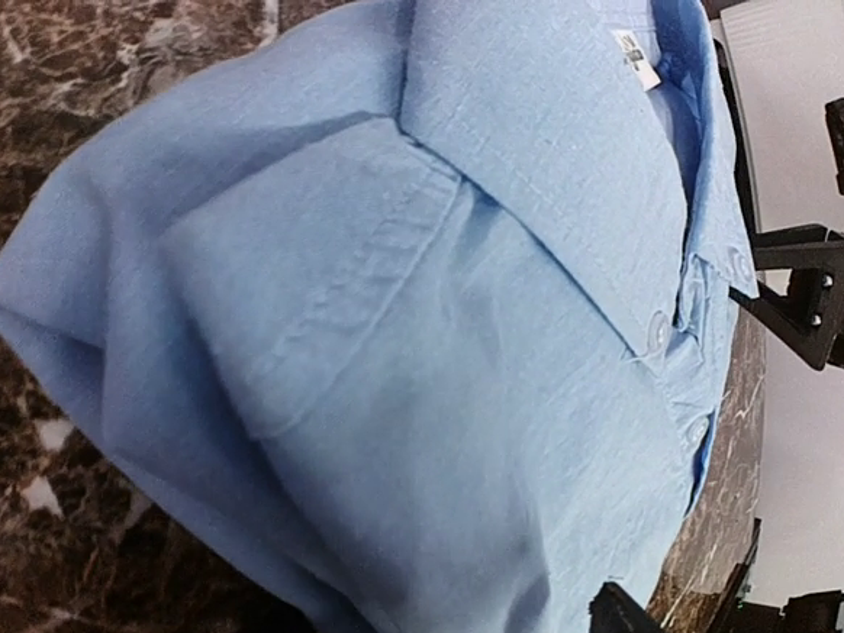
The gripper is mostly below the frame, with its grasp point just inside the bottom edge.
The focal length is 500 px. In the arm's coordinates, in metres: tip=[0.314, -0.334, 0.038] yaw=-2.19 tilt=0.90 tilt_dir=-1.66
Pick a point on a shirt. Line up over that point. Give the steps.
Shirt: pixel (379, 296)
Spot straight below the gripper: (380, 576)
Offset right in the picture ≈ -0.023 m
Offset up in the picture ≈ 0.062 m
Picture right, in the arm's axes = (cos(yaw), sin(yaw)) = (cos(-2.19), sin(-2.19)) = (-0.580, -0.814)
Picture up, in the arm's axes = (-sin(yaw), cos(yaw)) = (0.814, -0.580)
Move = offset right × picture right + offset up × picture up = -0.023 × (-0.580, -0.814) + 0.062 × (0.814, -0.580) = (0.064, -0.017) m
Target = tip + move = (0.314, -0.334) + (0.064, -0.017) = (0.378, -0.351) m
Distance to move = √(0.064² + (-0.017)²) = 0.066 m
Lined up to begin with (within 0.02 m)? 0.066 ≥ 0.02, so no
